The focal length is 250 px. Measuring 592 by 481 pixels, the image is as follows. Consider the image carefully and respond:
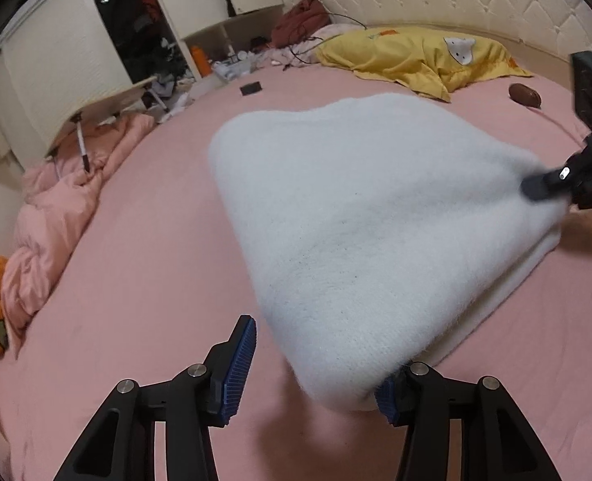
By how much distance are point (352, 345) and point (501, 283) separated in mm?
112

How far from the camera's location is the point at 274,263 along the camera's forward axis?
11.3 cm

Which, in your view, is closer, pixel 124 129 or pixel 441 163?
pixel 441 163

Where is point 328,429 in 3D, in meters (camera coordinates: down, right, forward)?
(0.108, 0.018, 0.115)

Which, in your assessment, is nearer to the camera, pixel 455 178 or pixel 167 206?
pixel 455 178

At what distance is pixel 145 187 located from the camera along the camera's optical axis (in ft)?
1.515

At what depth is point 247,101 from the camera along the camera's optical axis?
64.9cm

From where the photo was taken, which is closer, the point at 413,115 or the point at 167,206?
the point at 413,115

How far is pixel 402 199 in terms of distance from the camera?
11.1 cm

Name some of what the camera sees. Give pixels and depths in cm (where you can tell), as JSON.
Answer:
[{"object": "yellow pillow", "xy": [412, 60], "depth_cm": 36.0}, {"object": "folded fluffy white knitted garment", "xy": [371, 224], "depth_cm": 10.7}, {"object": "crumpled pink quilt", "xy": [56, 220]}, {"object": "pink bed sheet", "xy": [150, 265], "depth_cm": 27.2}]

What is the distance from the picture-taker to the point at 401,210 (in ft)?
0.355

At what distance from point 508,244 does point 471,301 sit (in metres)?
0.037

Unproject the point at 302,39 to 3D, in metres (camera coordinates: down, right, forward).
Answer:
(-0.891, 0.017, 0.855)

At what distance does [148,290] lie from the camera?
0.244 m

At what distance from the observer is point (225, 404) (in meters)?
0.065

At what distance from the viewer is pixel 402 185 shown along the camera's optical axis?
0.379 feet

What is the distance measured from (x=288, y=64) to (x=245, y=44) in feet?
2.567

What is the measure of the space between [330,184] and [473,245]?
0.254 feet
